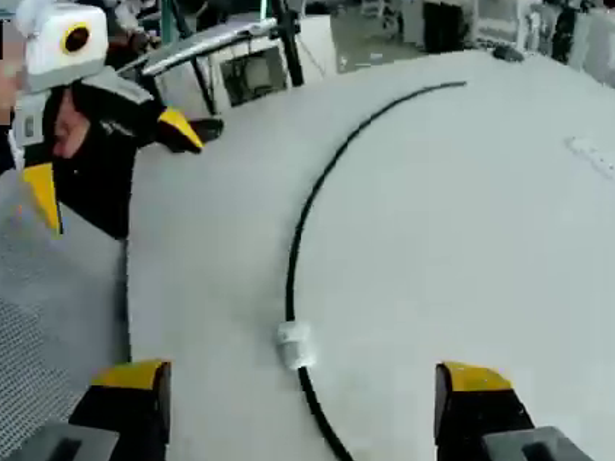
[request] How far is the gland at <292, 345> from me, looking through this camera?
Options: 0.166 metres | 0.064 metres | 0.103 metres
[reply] 0.166 metres
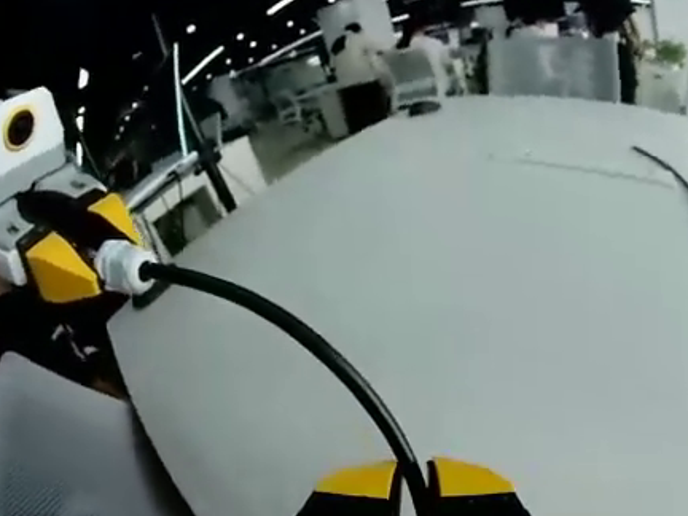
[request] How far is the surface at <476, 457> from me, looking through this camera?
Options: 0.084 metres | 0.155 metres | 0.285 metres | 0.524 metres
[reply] 0.155 metres
